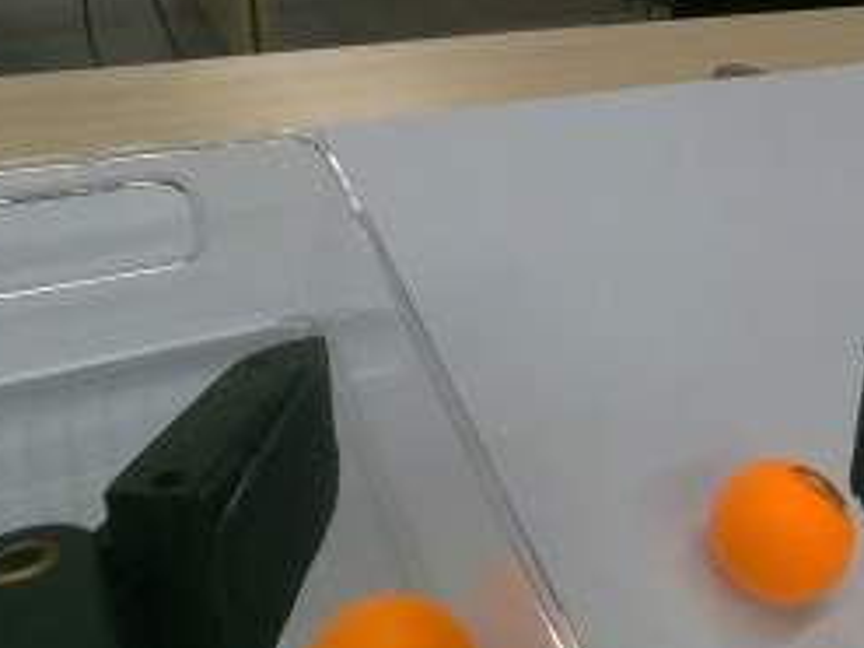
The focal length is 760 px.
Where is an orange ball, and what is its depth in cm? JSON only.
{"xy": [781, 520], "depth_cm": 20.6}
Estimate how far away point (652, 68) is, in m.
0.479
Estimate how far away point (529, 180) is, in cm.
34.2
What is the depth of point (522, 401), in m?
0.261
